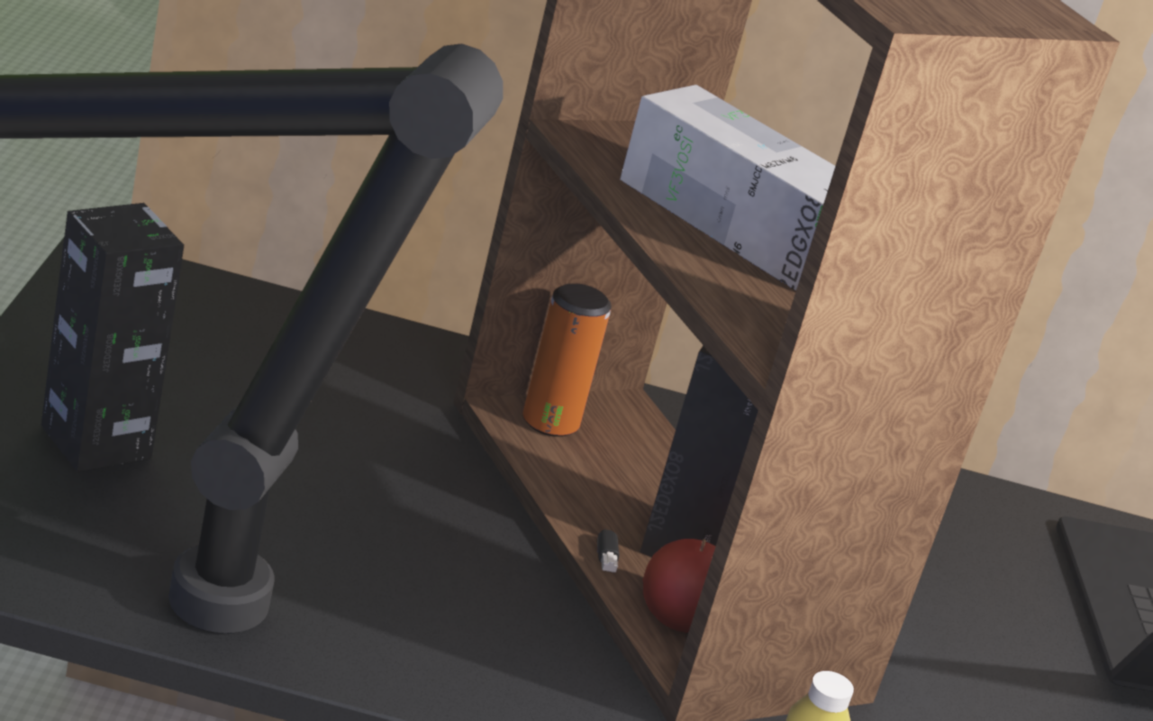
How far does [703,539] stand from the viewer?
5.715 ft

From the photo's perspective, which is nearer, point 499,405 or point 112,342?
point 112,342

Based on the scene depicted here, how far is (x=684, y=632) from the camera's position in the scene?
69.14 inches

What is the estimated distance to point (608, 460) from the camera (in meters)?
1.964

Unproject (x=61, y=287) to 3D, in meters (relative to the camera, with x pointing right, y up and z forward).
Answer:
(-0.415, 0.058, 1.771)

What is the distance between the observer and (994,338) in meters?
1.598

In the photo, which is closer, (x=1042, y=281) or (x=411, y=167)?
(x=411, y=167)

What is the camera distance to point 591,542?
184.8cm

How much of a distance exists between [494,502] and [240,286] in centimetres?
38.8

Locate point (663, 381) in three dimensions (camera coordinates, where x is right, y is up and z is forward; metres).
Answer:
(0.096, -0.023, 2.431)

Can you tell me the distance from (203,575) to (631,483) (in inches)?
17.25

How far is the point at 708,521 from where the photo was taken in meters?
1.815

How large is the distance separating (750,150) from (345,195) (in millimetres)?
765

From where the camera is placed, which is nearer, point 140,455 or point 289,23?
point 140,455

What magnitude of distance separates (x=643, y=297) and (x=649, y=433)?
125mm

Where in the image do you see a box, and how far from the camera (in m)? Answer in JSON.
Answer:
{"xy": [729, 177], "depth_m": 1.718}

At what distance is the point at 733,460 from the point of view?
5.848 feet

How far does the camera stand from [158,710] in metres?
2.730

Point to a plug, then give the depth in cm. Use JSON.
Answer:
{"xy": [608, 550], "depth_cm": 181.8}
